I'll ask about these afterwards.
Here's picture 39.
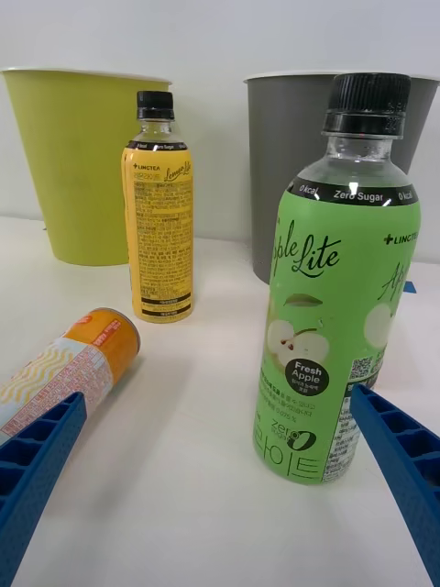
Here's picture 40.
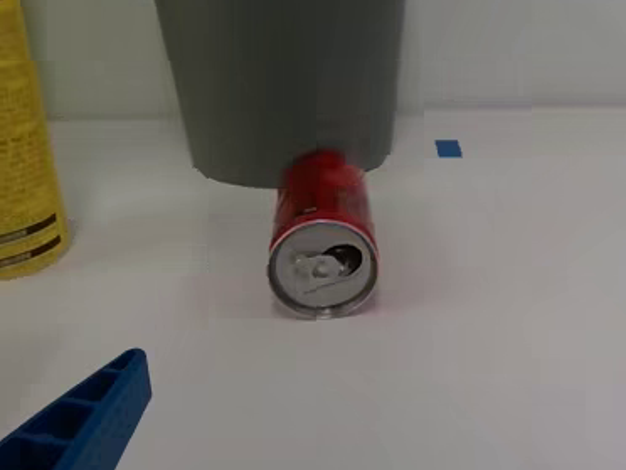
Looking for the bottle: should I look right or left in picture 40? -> left
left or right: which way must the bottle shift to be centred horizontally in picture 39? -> left
